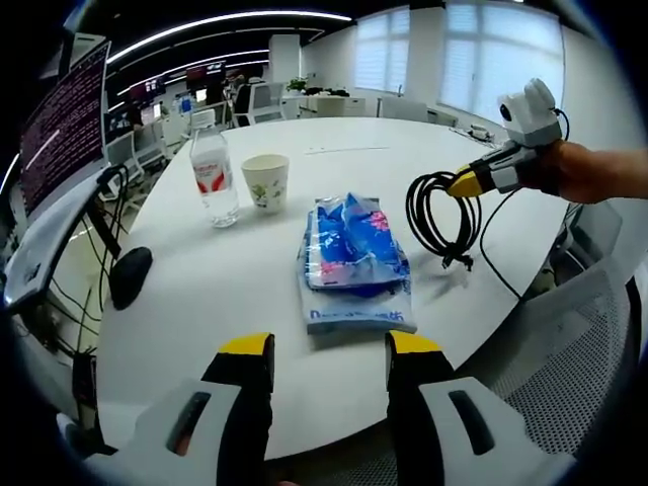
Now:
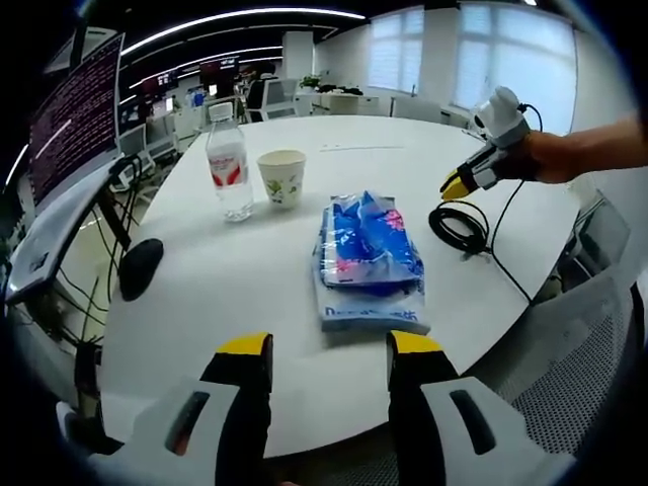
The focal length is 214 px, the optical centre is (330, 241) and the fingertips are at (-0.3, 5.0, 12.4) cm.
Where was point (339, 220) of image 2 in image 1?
[323, 223]
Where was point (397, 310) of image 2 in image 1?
[383, 311]
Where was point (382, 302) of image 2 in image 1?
[367, 303]
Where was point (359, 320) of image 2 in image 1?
[345, 322]
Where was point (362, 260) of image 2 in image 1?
[347, 262]
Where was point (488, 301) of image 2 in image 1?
[476, 299]
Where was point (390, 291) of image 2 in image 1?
[375, 292]
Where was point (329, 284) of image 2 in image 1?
[314, 287]
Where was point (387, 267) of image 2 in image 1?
[371, 269]
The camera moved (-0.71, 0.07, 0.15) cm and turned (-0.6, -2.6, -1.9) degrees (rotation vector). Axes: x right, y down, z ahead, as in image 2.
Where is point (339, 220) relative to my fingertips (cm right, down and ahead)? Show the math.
Match in image 1: (323, 223)
Lens distortion: small
Without the rotation = (323, 223) rotated by (0.6, 2.6, 1.9) degrees = (333, 221)
Parallax in x = 333 - 339 = -6 px, too small to triangulate
Depth: about 26.9 cm
Right of the camera = (x - centre x) * depth / focal length = (339 - 330) * 26.9 / 214 = 1.1 cm
Down from the camera = (y - centre y) * depth / focal length = (220 - 241) * 26.9 / 214 = -2.6 cm
Offset = (right, down, depth) - fingertips = (1.1, -2.6, 26.9) - (-0.3, 5.0, 12.4) = (1.4, -7.6, 14.5) cm
Is that point where the fingertips would close? no
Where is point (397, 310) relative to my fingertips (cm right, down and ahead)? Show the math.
Match in image 1: (383, 311)
Lens distortion: small
Without the rotation = (383, 311) rotated by (0.6, 2.6, 1.9) degrees = (391, 311)
Parallax in x = 391 - 397 = -6 px, too small to triangulate
Depth: about 19.4 cm
Right of the camera: about 6.6 cm
Down from the camera: about 6.7 cm
Offset = (right, down, depth) - fingertips = (6.6, 6.7, 19.4) - (-0.3, 5.0, 12.4) = (6.9, 1.7, 7.0) cm
Is that point where the fingertips would close? no
